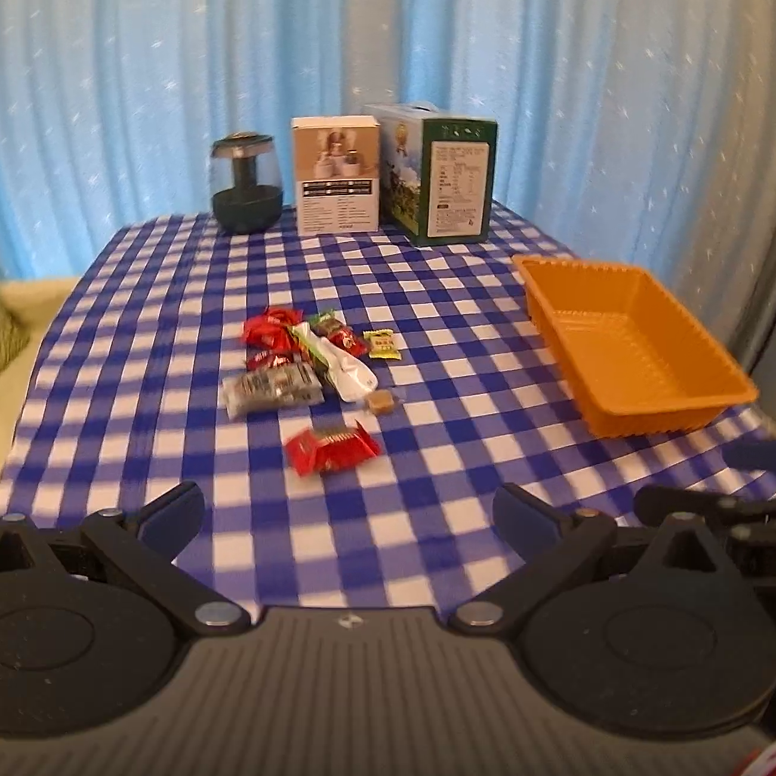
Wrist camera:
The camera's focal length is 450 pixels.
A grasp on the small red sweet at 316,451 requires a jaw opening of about 3.2 centimeters.
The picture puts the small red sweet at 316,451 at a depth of 32.7 centimeters.
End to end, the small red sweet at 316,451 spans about 7.0 centimeters.
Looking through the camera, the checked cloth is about 38.6 centimeters away.
